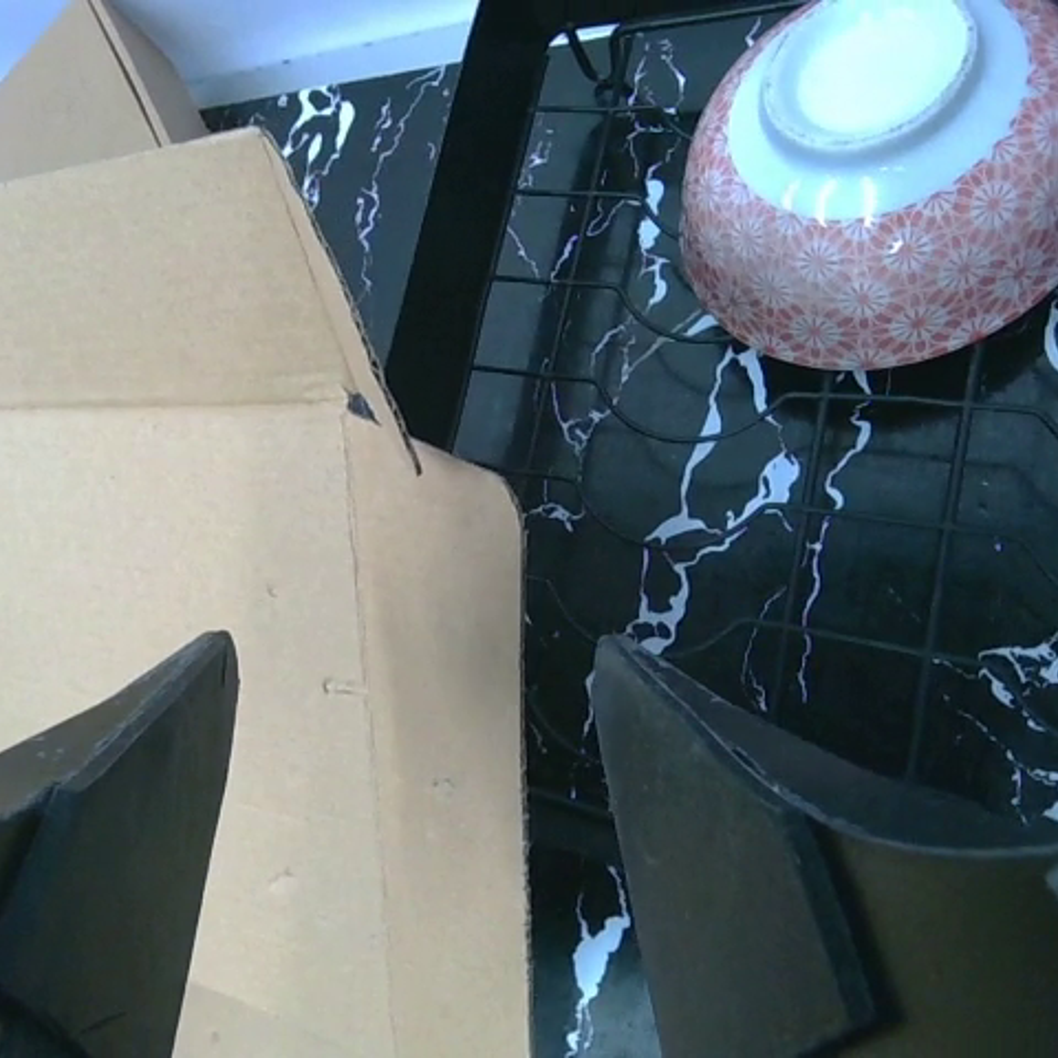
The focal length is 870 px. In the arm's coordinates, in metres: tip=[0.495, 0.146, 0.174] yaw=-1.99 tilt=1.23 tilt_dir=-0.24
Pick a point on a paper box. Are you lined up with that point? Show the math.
Paper box: at (58, 424)
Going straight down, the gripper lands at: (482, 674)
Offset right in the image ~ -0.120 m
Offset up in the image ~ 0.077 m
Image right, in the arm's axes = (cos(yaw), sin(yaw)) = (cos(-1.99), sin(-1.99)) = (-0.407, -0.913)
Image up, in the arm's axes = (-sin(yaw), cos(yaw)) = (0.913, -0.407)
Move = offset right * image right + offset up * image up = -0.120 * (-0.407, -0.913) + 0.077 * (0.913, -0.407) = (0.119, 0.078) m
Target = tip + move = (0.495, 0.146) + (0.119, 0.078) = (0.614, 0.224) m
Distance to move = sqrt(0.119**2 + 0.078**2) = 0.142 m
Lined up (within 0.02 m)? 0.142 >= 0.02, so no
